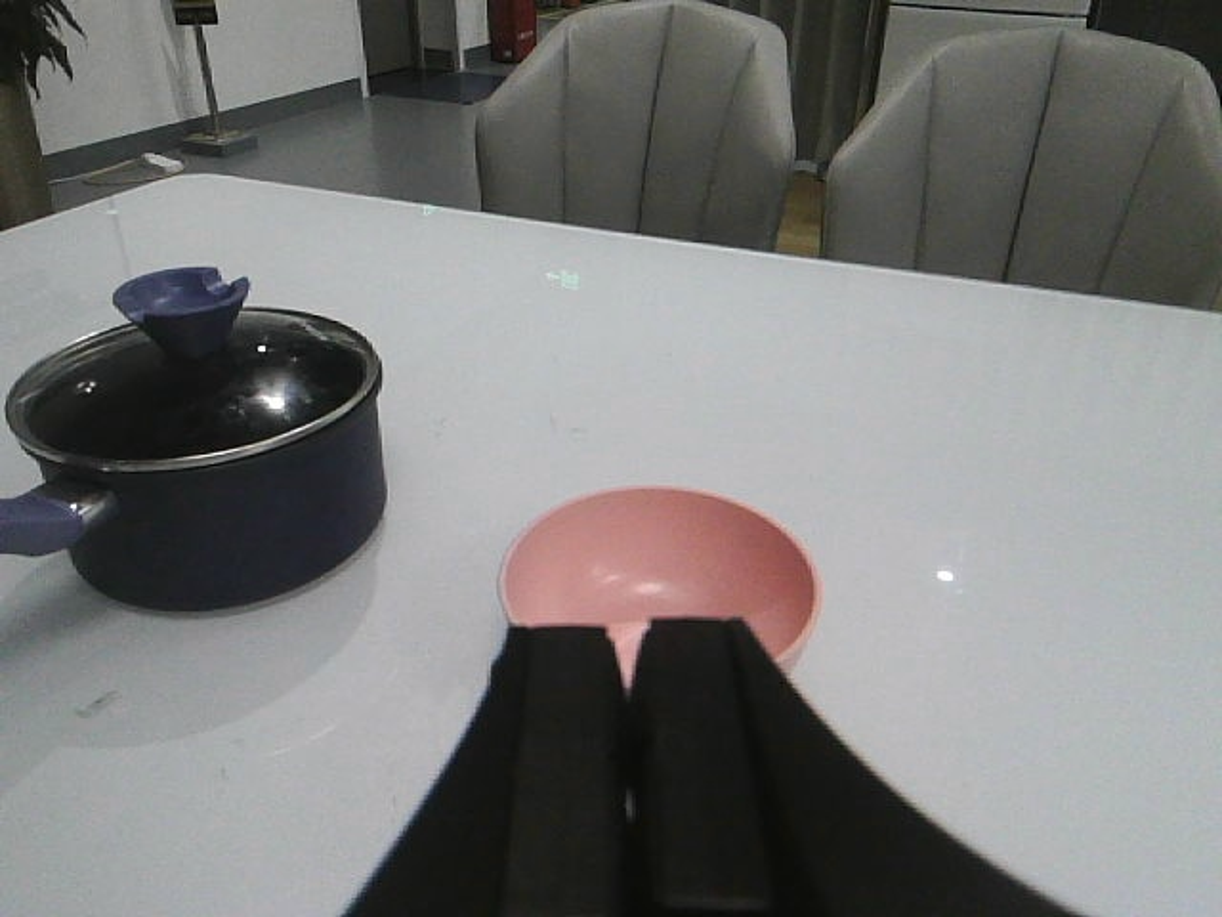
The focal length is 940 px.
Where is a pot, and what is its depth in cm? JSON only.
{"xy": [201, 438], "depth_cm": 42.7}
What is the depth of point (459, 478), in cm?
56.3
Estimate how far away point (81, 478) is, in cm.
41.2
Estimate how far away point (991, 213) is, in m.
1.21
